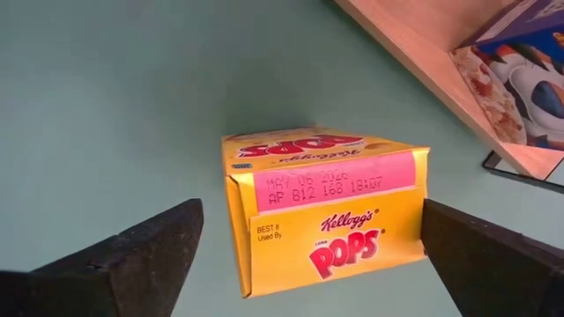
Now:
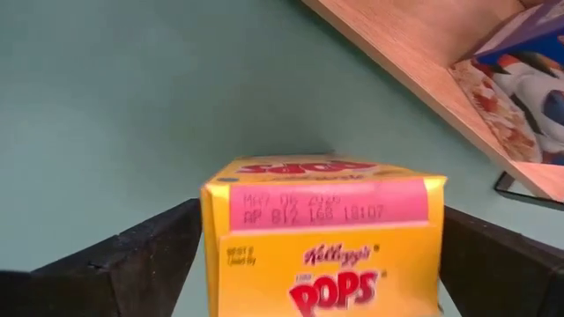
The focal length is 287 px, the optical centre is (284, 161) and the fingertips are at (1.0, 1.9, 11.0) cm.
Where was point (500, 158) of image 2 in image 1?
[490, 139]
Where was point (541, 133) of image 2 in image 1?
[529, 118]
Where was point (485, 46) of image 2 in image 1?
[486, 34]
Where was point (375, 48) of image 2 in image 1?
[381, 31]
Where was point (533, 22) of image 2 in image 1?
[532, 14]
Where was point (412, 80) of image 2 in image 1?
[414, 63]
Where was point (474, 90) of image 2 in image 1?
[472, 75]
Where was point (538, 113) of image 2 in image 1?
[528, 100]
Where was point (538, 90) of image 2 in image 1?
[529, 80]
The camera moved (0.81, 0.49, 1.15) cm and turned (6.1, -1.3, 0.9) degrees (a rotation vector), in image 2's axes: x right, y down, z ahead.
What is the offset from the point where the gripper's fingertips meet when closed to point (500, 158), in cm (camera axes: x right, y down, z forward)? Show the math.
Match in image 1: (490, 139)
Lens distortion: small
Corrected for the turn = (490, 139) rotated by (-6.1, 1.3, -0.9) degrees = (499, 166)
Parallax in y = 166 - 158 = 8 px, too small to triangulate
Depth: about 17.5 cm
Right of the camera: about 13.4 cm
Down from the camera: about -0.1 cm
From the fingertips = (right, down, depth) - fingertips = (13.4, -0.1, 17.5) - (1.0, 1.9, 11.0) = (12.4, -2.0, 6.5) cm
Would the fingertips close on that exact spot? no
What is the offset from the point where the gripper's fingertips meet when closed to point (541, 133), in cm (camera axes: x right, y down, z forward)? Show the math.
Match in image 1: (529, 118)
Lens distortion: small
Corrected for the turn = (529, 118) rotated by (-6.1, 1.3, -0.9) degrees = (537, 144)
Parallax in y = 144 - 133 = 11 px
Pixels from centre = 144 - 161 = -17 px
Depth = (focal length * move down - pixels from centre * move ahead) / parallax = (287 * 0.49 - (-17) * 1.15) / 11 = (140.63 - (-19.55)) / 11 = 160.18 / 11 = 14.6 cm
Right of the camera: about 13.3 cm
Down from the camera: about -1.4 cm
From the fingertips = (right, down, depth) - fingertips = (13.3, -1.4, 14.6) - (1.0, 1.9, 11.0) = (12.3, -3.3, 3.6) cm
Would the fingertips close on that exact spot? no
